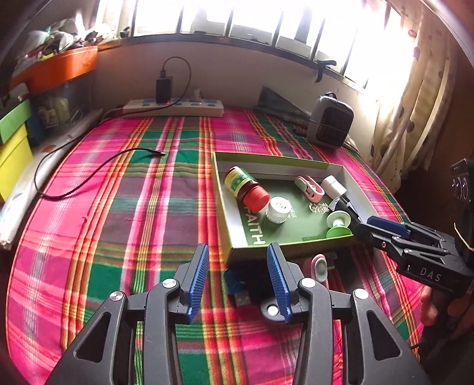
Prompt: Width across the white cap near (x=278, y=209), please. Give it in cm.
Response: About 2.5 cm.

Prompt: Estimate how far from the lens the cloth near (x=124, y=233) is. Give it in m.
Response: The camera is 0.167 m from the cloth near (x=124, y=233).

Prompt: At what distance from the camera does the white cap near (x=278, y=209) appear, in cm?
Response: 20.5 cm or so.

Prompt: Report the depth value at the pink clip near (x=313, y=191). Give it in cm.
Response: I'd estimate 25.0 cm.

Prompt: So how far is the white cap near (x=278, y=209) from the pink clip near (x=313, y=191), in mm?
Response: approx 82 mm

